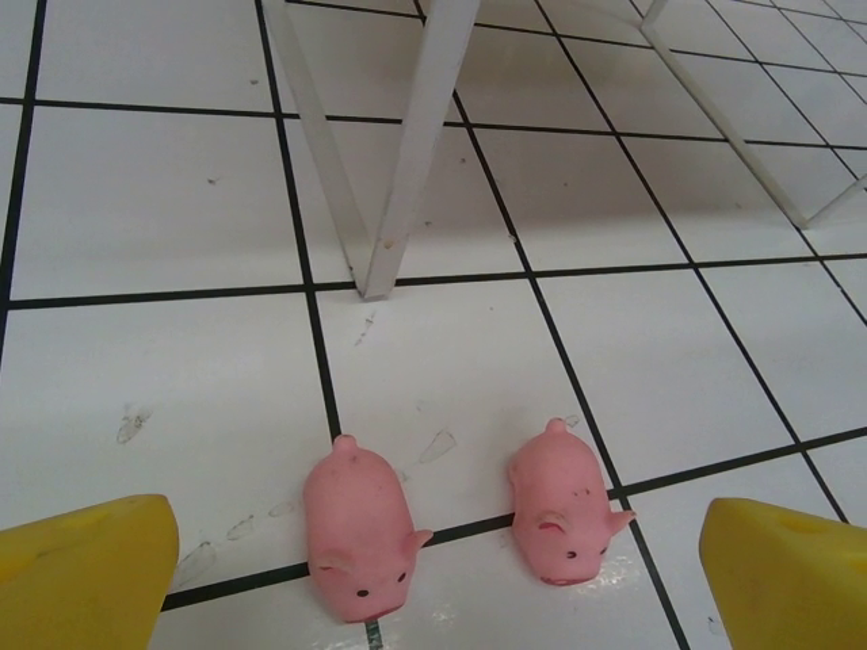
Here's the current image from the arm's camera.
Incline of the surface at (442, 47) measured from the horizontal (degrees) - 88°
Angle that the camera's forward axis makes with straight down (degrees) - 36°
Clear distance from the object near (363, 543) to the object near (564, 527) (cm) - 3 cm
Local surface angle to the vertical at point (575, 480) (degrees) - 88°
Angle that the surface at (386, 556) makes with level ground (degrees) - 10°
